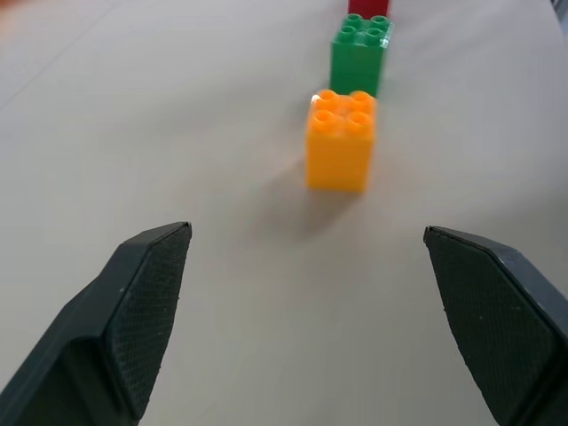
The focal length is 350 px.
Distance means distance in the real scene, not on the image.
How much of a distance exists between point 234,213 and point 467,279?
0.124 m

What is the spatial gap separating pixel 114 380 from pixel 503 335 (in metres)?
0.072

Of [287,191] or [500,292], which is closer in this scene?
[500,292]

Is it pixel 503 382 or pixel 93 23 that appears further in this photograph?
pixel 93 23

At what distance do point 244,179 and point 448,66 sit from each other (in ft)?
0.530

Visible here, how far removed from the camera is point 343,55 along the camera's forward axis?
212 mm

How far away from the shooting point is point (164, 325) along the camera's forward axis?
0.079 metres

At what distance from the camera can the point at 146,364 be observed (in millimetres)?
69

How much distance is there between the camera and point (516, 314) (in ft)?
0.210

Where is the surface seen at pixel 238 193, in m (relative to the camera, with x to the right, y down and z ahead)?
(-0.025, -0.011, 0.191)

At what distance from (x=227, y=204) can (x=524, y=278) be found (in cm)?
14.3

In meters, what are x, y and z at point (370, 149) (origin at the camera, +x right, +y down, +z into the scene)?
(0.039, -0.030, 0.160)

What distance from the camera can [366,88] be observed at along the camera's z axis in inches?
8.68

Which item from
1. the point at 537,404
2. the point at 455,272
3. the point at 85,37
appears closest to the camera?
the point at 537,404

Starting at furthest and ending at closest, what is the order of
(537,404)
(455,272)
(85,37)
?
(85,37) → (455,272) → (537,404)

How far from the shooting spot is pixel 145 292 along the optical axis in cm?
6.8

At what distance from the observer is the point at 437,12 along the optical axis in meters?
0.280

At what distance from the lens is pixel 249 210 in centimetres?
18.2

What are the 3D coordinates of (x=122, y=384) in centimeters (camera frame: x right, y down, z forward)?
(-2.8, 3.0, 6.1)

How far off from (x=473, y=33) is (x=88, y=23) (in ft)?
1.241

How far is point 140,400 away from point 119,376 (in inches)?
0.43

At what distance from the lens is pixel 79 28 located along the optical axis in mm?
368

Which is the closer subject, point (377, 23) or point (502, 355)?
point (502, 355)
